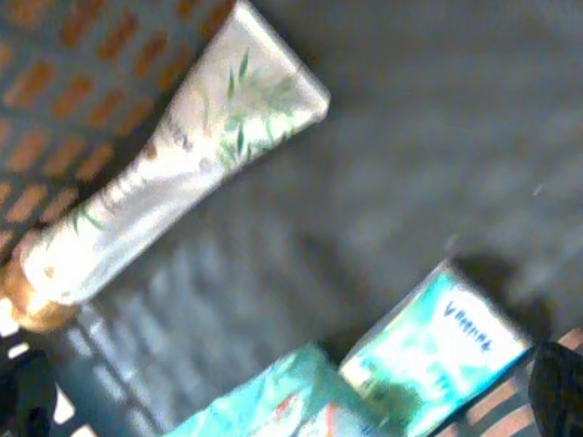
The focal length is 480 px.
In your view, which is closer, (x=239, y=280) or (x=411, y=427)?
(x=411, y=427)

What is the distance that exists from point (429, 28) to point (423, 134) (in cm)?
5.5

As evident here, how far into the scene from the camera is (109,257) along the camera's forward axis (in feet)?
0.858

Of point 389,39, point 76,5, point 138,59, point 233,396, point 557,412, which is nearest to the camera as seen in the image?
point 557,412

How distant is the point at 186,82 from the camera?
0.821 ft

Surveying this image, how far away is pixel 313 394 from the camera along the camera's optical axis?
0.243m

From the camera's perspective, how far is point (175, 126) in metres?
0.241

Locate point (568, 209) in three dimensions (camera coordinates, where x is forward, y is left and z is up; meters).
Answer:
(0.239, -0.139, 0.004)

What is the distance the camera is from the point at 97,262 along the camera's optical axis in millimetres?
259

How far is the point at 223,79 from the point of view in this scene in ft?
0.802

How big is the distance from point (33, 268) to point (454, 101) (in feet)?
0.794

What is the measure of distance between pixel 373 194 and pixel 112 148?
14.8cm

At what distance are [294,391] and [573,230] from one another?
0.163 metres

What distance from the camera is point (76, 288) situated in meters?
0.263

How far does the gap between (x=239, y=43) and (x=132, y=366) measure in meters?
0.208

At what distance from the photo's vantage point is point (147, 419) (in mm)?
307

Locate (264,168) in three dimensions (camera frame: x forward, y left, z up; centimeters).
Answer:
(27.6, 1.5, 2.9)

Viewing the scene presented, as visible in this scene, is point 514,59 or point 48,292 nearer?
point 514,59

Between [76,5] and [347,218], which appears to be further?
[347,218]

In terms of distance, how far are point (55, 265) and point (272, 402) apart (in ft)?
0.443

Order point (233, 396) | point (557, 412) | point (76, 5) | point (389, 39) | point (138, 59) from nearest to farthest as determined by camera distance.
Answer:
point (557, 412) → point (76, 5) → point (138, 59) → point (389, 39) → point (233, 396)

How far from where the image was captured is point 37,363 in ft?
0.299

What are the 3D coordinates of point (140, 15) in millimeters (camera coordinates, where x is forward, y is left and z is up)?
(209, 67, 89)
